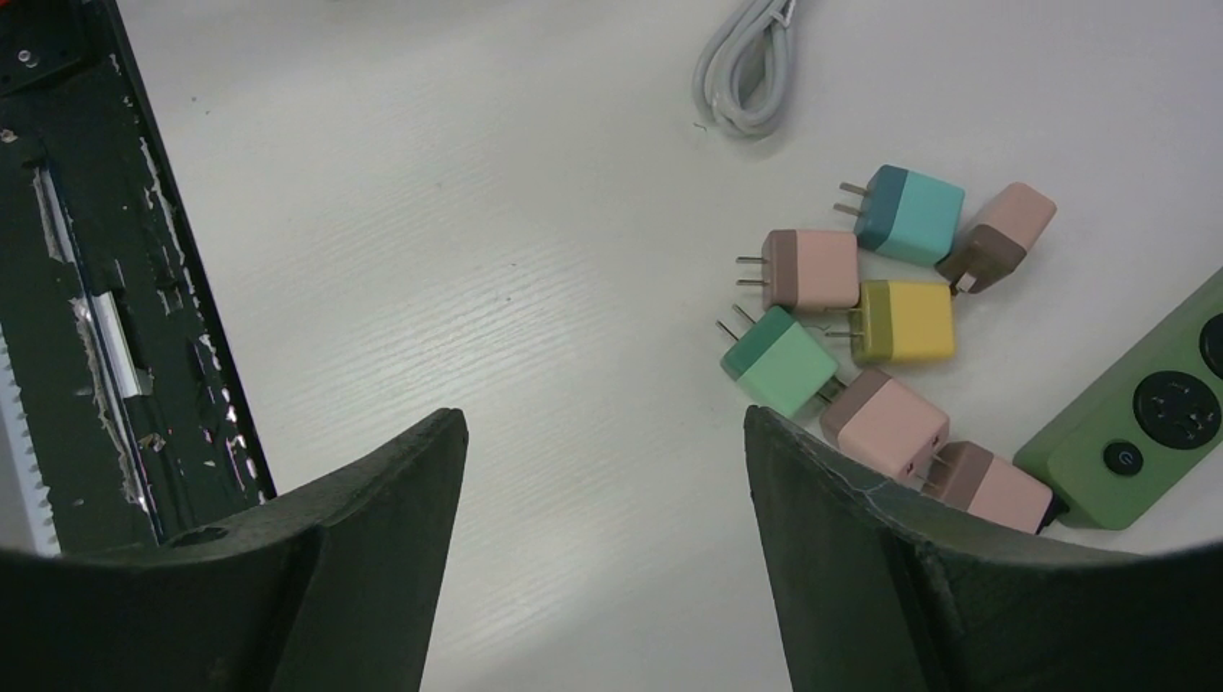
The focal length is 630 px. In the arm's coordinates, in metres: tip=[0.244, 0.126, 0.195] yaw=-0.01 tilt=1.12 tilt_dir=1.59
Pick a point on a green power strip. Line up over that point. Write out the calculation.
Green power strip: pixel (1140, 433)
Where the gripper would land: (625, 459)
Error right in the picture: about 0.242 m
Error up in the picture: about 0.008 m
Picture right, in the arm's axes = (cos(yaw), sin(yaw)) = (cos(-0.01), sin(-0.01)) = (1.000, -0.010)
Picture up, in the arm's axes = (-sin(yaw), cos(yaw)) = (0.010, 1.000)
Move = error right * picture right + error up * picture up = 0.242 * (1.000, -0.010) + 0.008 * (0.010, 1.000) = (0.242, 0.006) m
Goal = tip + move = (0.244, 0.126) + (0.242, 0.006) = (0.486, 0.132) m
Length of the move = sqrt(0.242^2 + 0.006^2) = 0.242 m
Lined up to begin with (within 0.02 m)? 0.242 >= 0.02, so no
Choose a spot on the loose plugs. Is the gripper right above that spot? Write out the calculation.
Loose plugs: pixel (866, 325)
Where the gripper would land: (625, 459)
Error right in the picture: about 0.122 m
Error up in the picture: about 0.064 m
Picture right, in the arm's axes = (cos(yaw), sin(yaw)) = (cos(-0.01), sin(-0.01)) = (1.000, -0.010)
Picture up, in the arm's axes = (-sin(yaw), cos(yaw)) = (0.010, 1.000)
Move = error right * picture right + error up * picture up = 0.122 * (1.000, -0.010) + 0.064 * (0.010, 1.000) = (0.123, 0.063) m
Goal = tip + move = (0.244, 0.126) + (0.123, 0.063) = (0.367, 0.189) m
Length of the move = sqrt(0.123^2 + 0.063^2) = 0.138 m
Lined up (within 0.02 m)? 0.138 >= 0.02, so no
